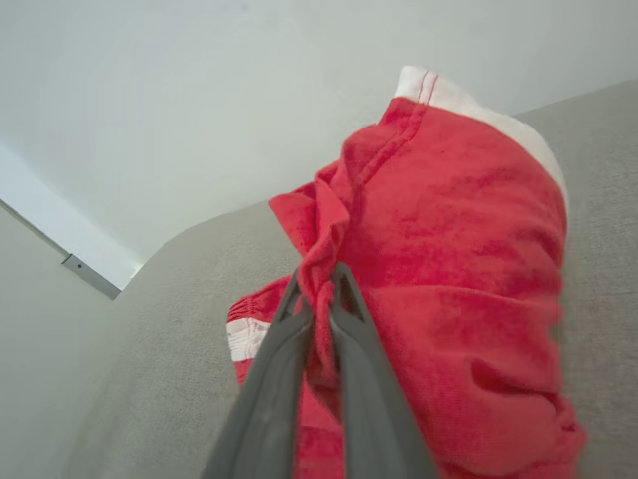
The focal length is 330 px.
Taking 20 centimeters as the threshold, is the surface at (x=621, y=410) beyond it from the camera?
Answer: No.
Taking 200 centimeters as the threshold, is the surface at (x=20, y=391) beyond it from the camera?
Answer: No.
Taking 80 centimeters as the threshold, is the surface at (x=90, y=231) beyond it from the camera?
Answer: Yes.
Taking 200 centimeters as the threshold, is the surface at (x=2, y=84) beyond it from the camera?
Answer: No.
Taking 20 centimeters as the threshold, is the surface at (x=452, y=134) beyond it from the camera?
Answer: No.
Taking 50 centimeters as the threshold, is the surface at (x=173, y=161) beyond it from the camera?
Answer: Yes.
